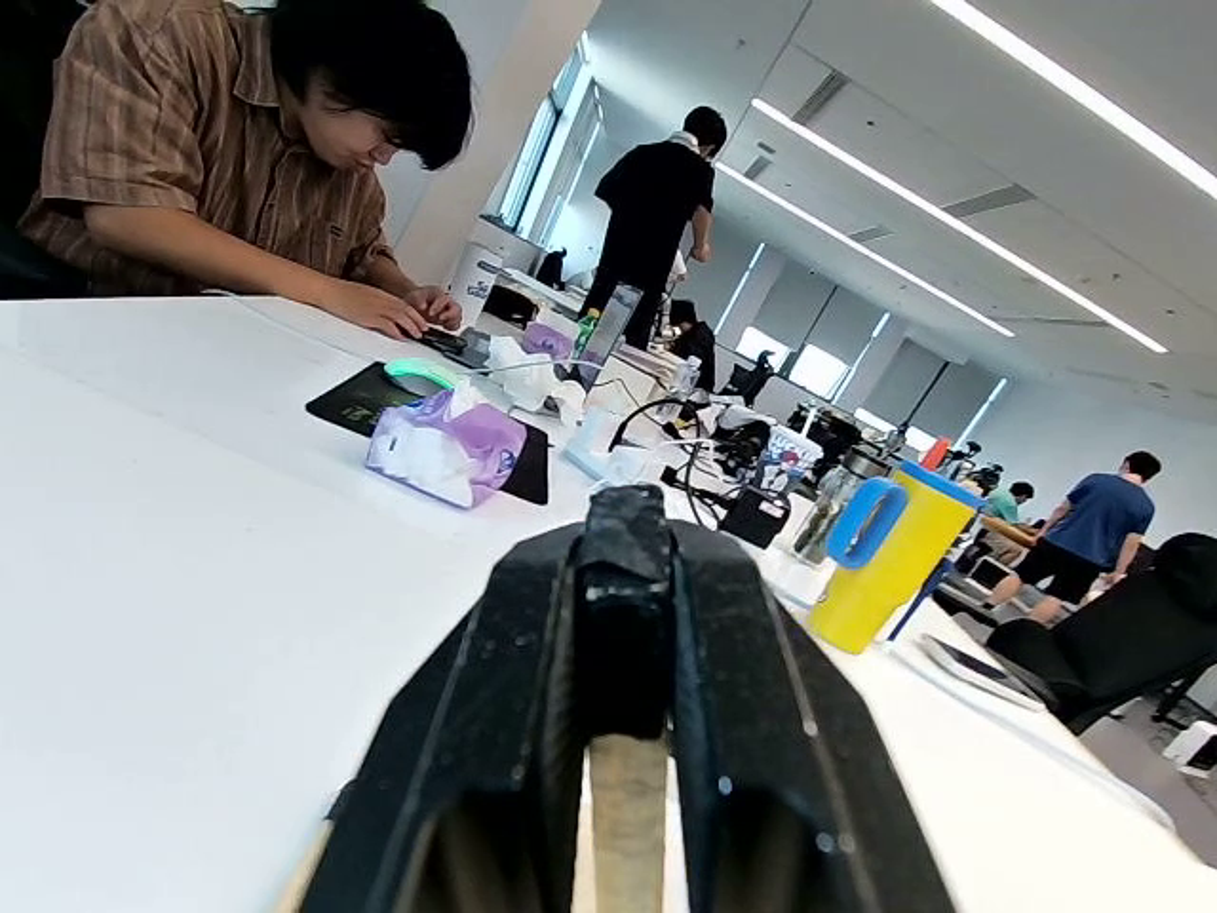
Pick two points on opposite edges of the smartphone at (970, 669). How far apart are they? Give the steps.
Actual span: about 17.5 cm
Endpoints: (921, 646), (1040, 701)
Apparent span = sqrt((1040 - 921)^2 + (701 - 646)^2) = 131 px
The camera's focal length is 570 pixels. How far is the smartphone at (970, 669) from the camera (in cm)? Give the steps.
Depth = focal length * actual span / apparent span = 570 * 17.5 / 131 = 76.1 cm
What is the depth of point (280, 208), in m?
0.88
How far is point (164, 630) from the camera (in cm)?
25.6
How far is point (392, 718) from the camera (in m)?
0.06
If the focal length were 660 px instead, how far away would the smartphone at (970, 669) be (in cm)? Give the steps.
Depth = focal length * actual span / apparent span = 660 * 17.5 / 131 = 88.2 cm
